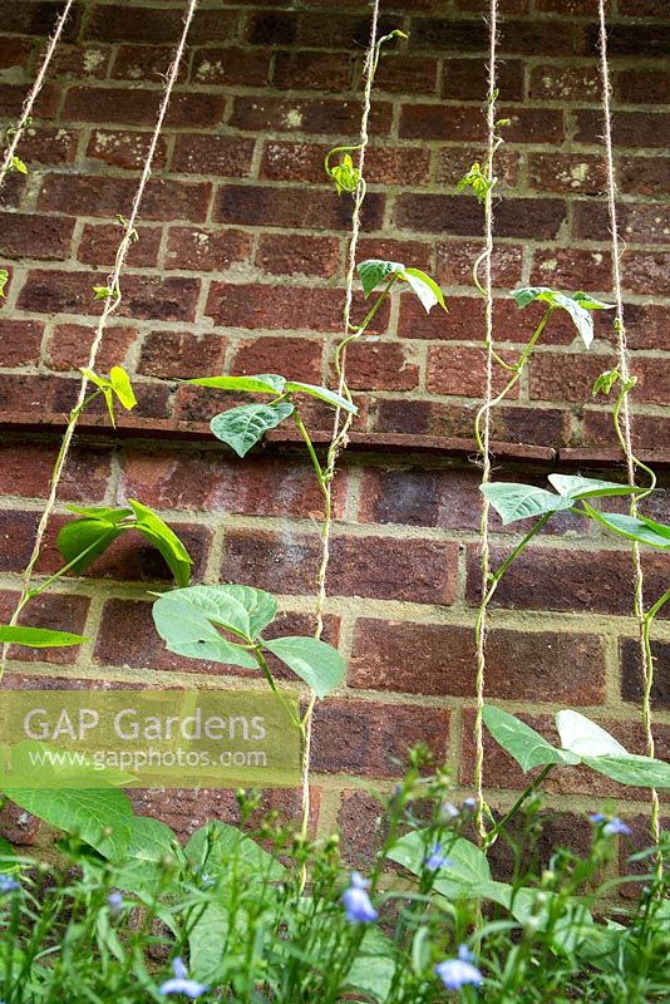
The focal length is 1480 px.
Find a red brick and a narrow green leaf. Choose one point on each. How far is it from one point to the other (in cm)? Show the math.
Red brick: at (458, 672), depth ≈ 129.1 cm
Narrow green leaf: at (245, 383), depth ≈ 119.2 cm
Gap across the image ≈ 30.3 cm
Depth gap = 129.1 - 119.2 = 9.9 cm
Straight-line distance = √(gap across the image² + depth gap²) = √(30.3² + 9.9²) = 31.9 cm
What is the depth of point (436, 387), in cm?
141.5
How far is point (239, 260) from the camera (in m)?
1.493
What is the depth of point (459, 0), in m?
1.629
